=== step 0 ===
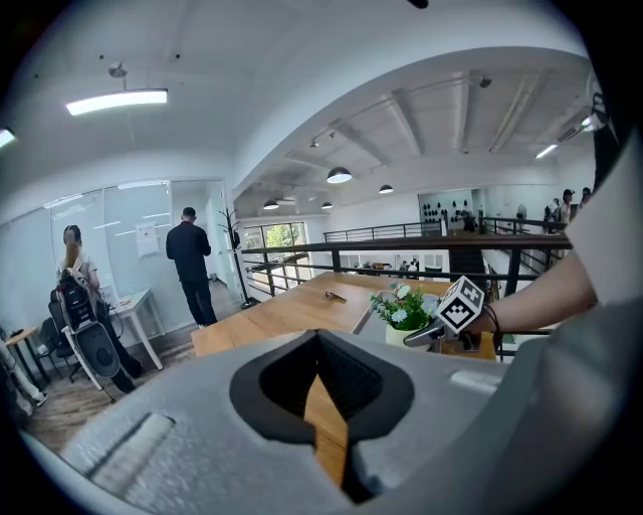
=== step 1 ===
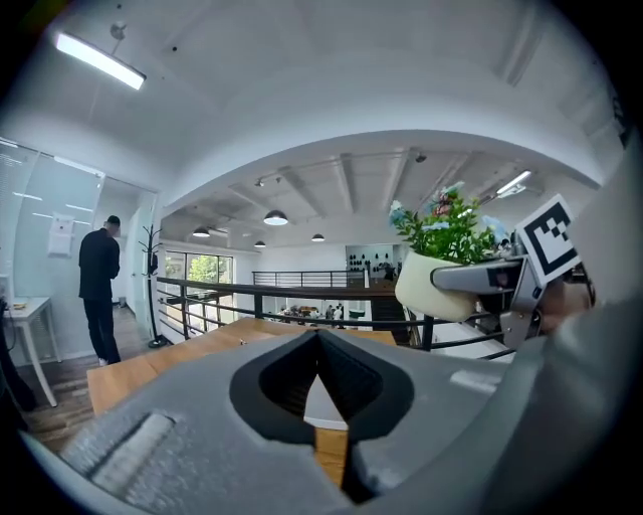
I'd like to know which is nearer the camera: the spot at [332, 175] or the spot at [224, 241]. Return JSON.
{"result": "spot at [332, 175]"}

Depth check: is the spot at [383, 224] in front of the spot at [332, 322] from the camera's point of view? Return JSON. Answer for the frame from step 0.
{"result": false}

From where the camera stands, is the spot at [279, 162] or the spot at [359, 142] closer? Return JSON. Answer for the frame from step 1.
{"result": "spot at [359, 142]"}

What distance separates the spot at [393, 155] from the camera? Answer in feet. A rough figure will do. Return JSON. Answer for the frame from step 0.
{"result_ft": 16}

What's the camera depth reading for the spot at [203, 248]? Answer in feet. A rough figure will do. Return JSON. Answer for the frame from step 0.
{"result_ft": 6}

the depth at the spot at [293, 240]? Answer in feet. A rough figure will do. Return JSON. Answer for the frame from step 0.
{"result_ft": 26}

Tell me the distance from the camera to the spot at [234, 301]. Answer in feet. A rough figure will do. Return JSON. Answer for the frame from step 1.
{"result_ft": 23}

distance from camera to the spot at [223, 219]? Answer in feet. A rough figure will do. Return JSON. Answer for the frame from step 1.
{"result_ft": 19}

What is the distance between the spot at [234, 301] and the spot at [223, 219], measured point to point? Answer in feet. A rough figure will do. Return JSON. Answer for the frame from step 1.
{"result_ft": 13}

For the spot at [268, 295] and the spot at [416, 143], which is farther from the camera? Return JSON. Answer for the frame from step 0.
{"result": "spot at [416, 143]"}

